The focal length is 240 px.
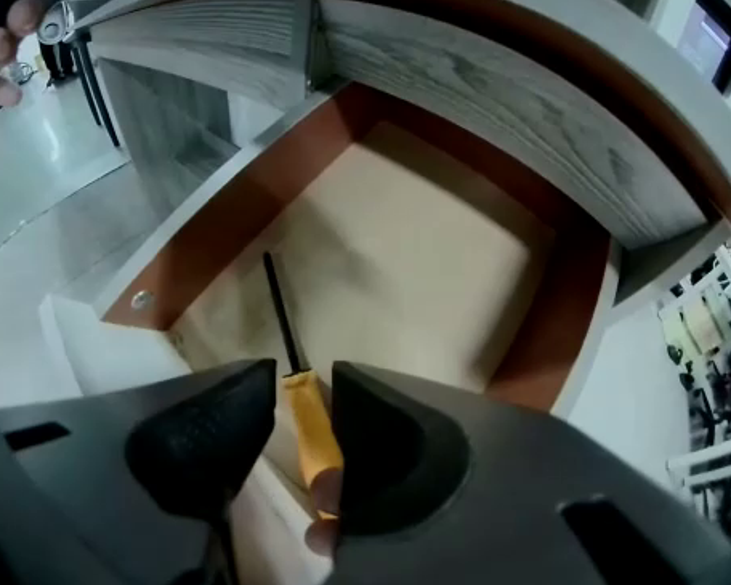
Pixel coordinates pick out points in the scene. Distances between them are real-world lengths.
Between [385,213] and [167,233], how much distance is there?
13.5cm

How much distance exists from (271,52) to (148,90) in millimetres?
596

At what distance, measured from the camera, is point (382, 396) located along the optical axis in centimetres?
7.8

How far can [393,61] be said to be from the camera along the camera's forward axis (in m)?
0.090

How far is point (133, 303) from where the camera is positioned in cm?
9.3

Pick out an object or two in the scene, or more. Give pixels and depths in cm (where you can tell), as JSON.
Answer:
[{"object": "open drawer", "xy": [440, 244], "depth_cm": 16.1}, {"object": "screwdriver", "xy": [313, 449]}]

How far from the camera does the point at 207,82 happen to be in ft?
0.408

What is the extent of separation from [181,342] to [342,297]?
11.3 centimetres

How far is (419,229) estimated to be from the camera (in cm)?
16.2

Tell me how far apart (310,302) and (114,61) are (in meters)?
0.643

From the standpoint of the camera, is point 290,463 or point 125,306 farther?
point 290,463

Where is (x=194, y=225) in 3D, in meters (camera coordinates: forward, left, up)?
(0.097, 0.084, 0.032)

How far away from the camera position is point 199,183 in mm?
567

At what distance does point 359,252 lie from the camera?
156mm

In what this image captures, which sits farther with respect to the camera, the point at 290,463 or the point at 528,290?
the point at 528,290

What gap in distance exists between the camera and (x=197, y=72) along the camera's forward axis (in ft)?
0.390

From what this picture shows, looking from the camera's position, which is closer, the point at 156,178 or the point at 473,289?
the point at 473,289

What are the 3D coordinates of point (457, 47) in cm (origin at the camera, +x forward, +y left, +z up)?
(6.9, -4.5, 9.6)
